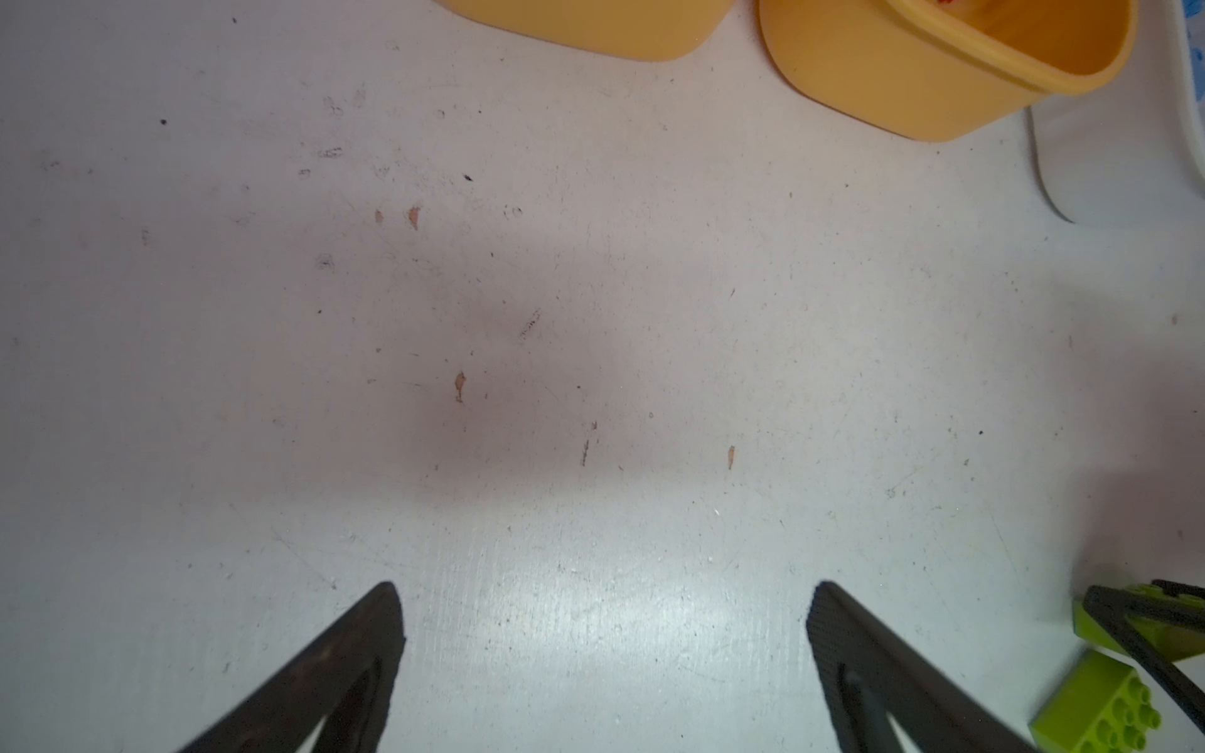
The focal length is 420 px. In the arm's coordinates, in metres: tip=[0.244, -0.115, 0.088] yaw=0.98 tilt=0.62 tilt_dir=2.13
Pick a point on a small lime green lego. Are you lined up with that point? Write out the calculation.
Small lime green lego: pixel (1098, 717)
Going straight down, the gripper lands at: (546, 524)
Error right in the picture ≈ 0.290 m
Error up in the picture ≈ -0.110 m
Picture right, in the arm's axes = (cos(yaw), sin(yaw)) = (cos(0.98), sin(0.98)) = (0.557, 0.830)
Picture up, in the arm's axes = (-sin(yaw), cos(yaw)) = (-0.830, 0.557)
Move = error right * picture right + error up * picture up = 0.290 * (0.557, 0.830) + (-0.110) * (-0.830, 0.557) = (0.253, 0.179) m
Goal = tip + move = (0.244, -0.115) + (0.253, 0.179) = (0.497, 0.064) m
Distance to move = sqrt(0.253^2 + 0.179^2) = 0.310 m
Lined up (within 0.02 m)? 0.310 >= 0.02, so no
